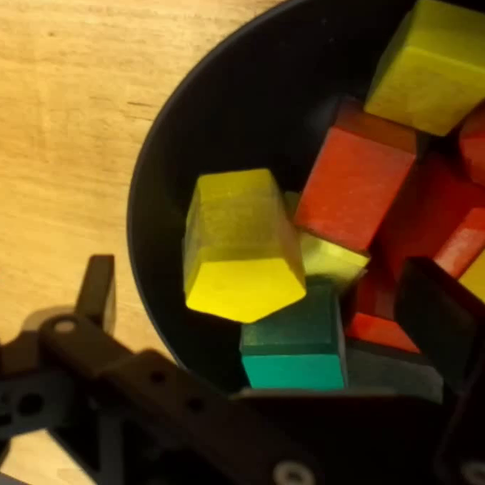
Query: Hey, how would you shift the yellow block @ x=448, y=53 so it ends up where the red block @ x=366, y=157 is? Use the camera's left/right, up/down and forward/back. [inches]
Result: left 0.5, then down 1.0, then forward 0.9
Query: Using the black bowl @ x=242, y=119 as the anchor, say whether the red block @ x=366, y=157 is right or left of it in the image.
Result: right
Query: which way does the green block @ x=293, y=343 need to move to get to the yellow block @ x=448, y=53? left or right?
Result: right
Query: Does the width of the red block @ x=366, y=157 fall short of 0.4 inches? (Y/N)
Result: N
Query: To reach the green block @ x=293, y=343 in this image, which way should the red block @ x=366, y=157 go vertically?
Result: down
